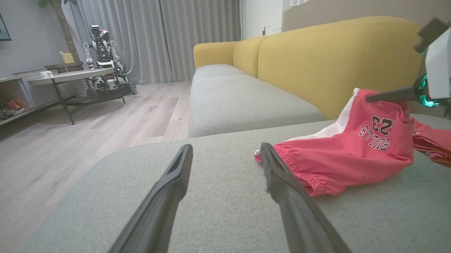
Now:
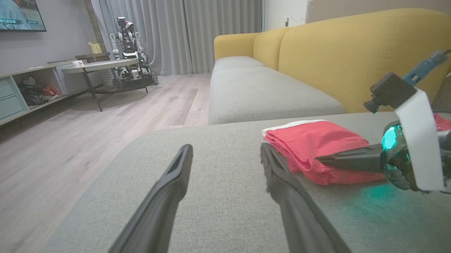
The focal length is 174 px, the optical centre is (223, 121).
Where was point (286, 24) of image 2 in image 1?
[263, 32]
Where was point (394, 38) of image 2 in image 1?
[367, 45]
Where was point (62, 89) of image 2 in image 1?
[30, 102]
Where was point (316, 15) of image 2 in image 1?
[291, 24]
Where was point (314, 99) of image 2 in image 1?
[294, 106]
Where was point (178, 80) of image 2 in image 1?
[158, 89]
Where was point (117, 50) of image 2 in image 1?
[91, 59]
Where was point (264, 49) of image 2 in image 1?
[243, 57]
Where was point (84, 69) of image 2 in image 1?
[53, 80]
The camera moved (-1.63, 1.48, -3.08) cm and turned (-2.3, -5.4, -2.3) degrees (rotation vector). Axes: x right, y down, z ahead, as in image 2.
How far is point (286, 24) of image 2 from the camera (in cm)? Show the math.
Same point in image 1: (263, 32)
Lens distortion: small
With the camera's turn undone = (263, 32) rotated by (2.3, 5.4, 2.3) degrees = (286, 22)
Parallax in y = 22 - 24 = -2 px, too small to triangulate
Estimated depth ≈ 211.7 cm
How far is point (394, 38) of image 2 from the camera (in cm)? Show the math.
Same point in image 1: (367, 45)
Lens distortion: too large to triangulate
Estimated depth ≈ 54.3 cm
